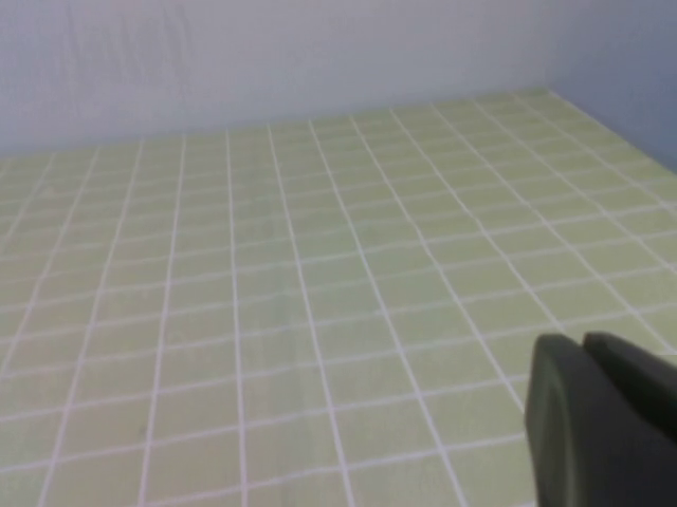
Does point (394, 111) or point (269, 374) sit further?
point (394, 111)

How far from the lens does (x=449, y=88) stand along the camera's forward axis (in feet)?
2.51

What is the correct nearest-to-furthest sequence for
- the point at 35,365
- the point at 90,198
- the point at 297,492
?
1. the point at 297,492
2. the point at 35,365
3. the point at 90,198

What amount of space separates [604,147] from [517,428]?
401 millimetres

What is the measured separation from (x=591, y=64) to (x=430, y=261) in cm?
43.6

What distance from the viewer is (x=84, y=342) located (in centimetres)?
44.4

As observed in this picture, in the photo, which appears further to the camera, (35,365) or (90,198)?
(90,198)

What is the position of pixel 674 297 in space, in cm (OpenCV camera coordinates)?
(22.0, 2.0, 42.3)

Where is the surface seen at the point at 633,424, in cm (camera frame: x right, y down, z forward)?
(3.8, 2.0, 8.4)

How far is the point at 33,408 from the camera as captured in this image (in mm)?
389

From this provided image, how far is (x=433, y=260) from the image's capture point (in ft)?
1.61

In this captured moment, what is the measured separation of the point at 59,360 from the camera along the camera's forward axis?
0.43 metres

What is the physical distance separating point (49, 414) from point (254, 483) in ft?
0.47

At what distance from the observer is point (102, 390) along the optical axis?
0.40m

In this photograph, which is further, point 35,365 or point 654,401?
point 35,365

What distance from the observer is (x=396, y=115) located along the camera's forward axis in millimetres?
786

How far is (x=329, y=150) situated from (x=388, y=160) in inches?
2.99

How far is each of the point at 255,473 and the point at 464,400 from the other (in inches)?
4.76

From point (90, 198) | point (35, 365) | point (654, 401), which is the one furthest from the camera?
point (90, 198)

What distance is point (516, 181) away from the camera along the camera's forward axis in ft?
1.95

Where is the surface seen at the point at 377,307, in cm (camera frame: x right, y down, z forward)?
(2.8, 2.8, 44.6)

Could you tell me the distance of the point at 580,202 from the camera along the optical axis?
0.55m

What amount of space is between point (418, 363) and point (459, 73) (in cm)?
47.4
